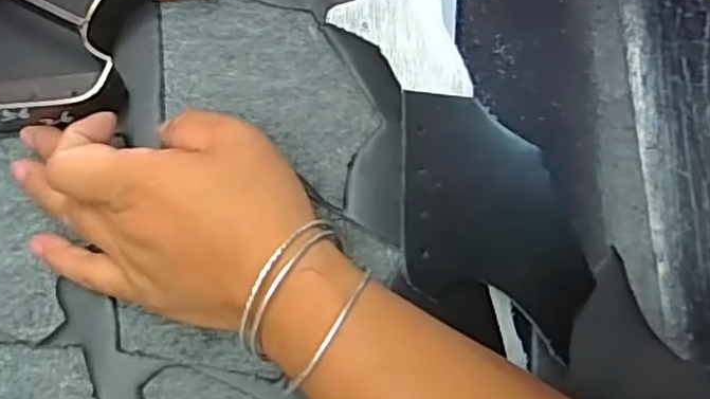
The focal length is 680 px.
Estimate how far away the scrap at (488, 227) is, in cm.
33.9
